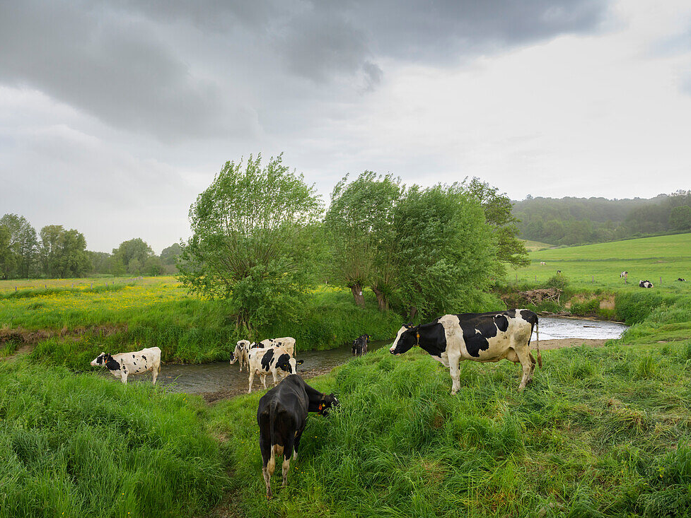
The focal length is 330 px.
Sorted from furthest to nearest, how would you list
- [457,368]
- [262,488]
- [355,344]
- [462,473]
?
[355,344], [457,368], [262,488], [462,473]

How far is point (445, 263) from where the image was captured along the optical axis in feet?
70.4

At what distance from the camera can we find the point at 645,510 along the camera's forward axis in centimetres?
336

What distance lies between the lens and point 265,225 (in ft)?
60.5

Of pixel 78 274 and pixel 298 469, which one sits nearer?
pixel 298 469

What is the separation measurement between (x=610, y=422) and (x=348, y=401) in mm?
4335

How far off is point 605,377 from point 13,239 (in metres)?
86.8

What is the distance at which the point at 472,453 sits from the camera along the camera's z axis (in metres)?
4.83

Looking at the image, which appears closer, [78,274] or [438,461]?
[438,461]

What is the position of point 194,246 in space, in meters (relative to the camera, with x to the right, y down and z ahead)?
(-8.14, -0.64, 17.38)

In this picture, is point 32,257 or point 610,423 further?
point 32,257

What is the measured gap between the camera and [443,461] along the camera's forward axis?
194 inches

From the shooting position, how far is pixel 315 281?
63.0ft

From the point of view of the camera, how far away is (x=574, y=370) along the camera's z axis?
6870mm

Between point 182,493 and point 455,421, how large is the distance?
4.51m

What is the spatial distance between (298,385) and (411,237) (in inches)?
657

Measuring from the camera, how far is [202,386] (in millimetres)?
12770

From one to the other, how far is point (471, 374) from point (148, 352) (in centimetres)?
1211

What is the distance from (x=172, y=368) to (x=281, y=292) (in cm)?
642

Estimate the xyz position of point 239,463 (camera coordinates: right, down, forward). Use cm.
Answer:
(-203, 390, 623)

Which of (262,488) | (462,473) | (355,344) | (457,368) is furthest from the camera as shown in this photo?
(355,344)

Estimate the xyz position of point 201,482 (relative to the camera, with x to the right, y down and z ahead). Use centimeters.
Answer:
(-246, 381, 553)

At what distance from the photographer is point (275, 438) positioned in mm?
5378
